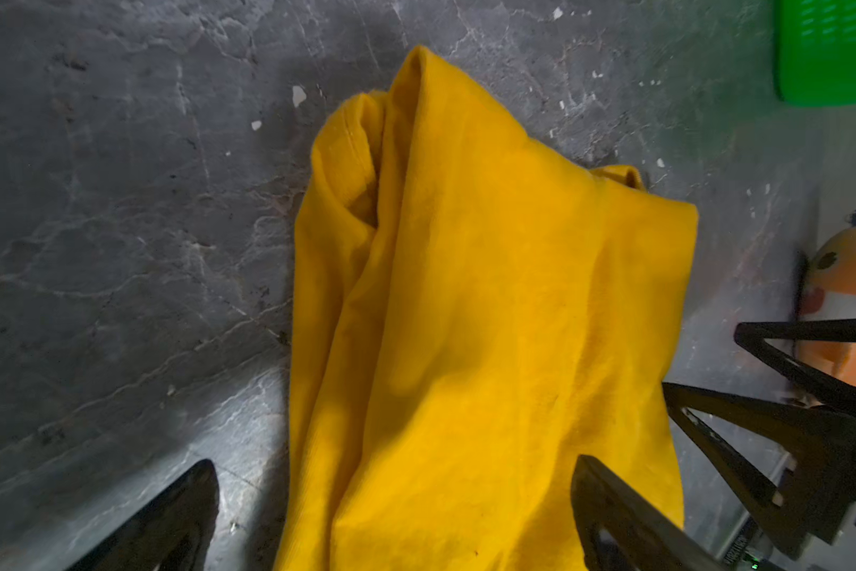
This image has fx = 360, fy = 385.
Tell me if the tool tip is pointed at the yellow shirt located at (467, 307) with no more than 15 millimeters of miss.
no
how much further does the gripper need to advance to be level with the yellow shirt located at (467, 307)
No need to be exact.
39 millimeters
